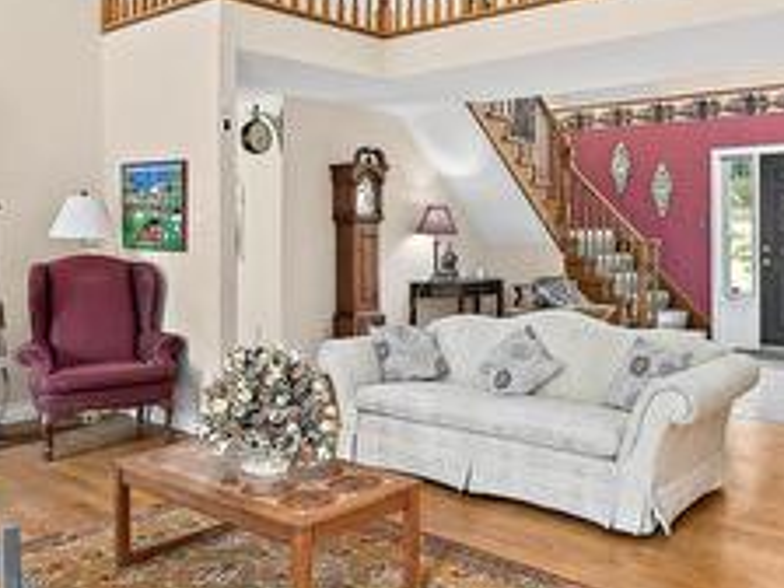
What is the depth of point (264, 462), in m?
2.883
